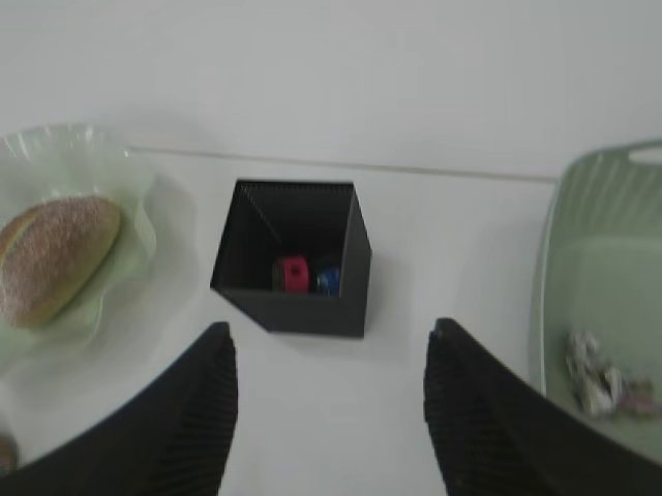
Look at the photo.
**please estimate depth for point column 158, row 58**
52.0cm

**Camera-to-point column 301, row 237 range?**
36.2cm

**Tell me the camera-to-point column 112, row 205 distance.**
41.6cm

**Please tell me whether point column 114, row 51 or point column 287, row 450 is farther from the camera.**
point column 114, row 51

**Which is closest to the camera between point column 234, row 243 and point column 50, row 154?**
point column 234, row 243

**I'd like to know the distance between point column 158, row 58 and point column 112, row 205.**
18.6cm

